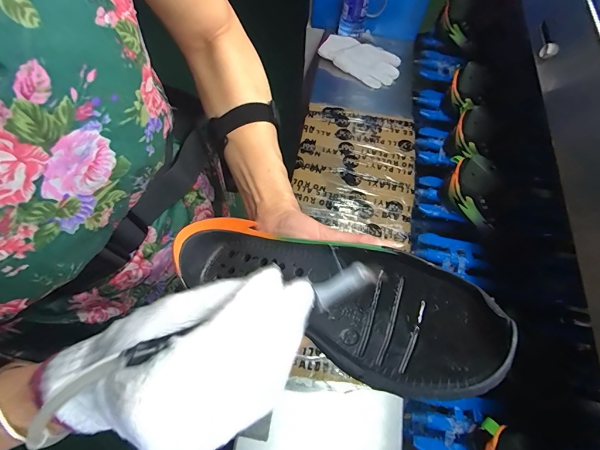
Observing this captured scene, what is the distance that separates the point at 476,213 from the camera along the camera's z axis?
62.8 cm

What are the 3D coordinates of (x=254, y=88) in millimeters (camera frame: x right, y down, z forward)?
(-46, -138, 343)

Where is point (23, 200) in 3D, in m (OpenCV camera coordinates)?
(-0.142, -0.012, 0.173)

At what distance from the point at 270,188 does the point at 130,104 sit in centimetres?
14.4

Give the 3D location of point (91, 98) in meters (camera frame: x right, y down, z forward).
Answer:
(-0.110, -0.067, 0.178)

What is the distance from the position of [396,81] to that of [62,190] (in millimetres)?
813

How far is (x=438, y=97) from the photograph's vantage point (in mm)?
831

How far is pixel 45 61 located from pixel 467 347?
0.865 feet

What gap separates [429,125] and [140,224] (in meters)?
0.710

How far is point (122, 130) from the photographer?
203mm

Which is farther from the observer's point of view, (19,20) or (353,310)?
(353,310)

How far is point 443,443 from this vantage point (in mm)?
518

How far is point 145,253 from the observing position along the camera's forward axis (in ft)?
1.052

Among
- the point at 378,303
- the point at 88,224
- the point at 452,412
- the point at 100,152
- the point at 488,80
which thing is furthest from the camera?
the point at 488,80

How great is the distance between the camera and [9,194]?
167 mm

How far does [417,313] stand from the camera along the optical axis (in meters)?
0.232

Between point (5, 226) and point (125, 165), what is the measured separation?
69mm

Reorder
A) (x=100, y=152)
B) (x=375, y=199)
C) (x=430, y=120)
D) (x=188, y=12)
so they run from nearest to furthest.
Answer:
1. (x=100, y=152)
2. (x=188, y=12)
3. (x=375, y=199)
4. (x=430, y=120)

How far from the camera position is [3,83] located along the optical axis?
14.2 cm

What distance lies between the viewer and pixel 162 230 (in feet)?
1.106

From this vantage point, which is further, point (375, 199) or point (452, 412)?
point (375, 199)

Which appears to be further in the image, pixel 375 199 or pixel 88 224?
pixel 375 199

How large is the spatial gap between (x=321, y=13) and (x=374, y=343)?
89.7 cm
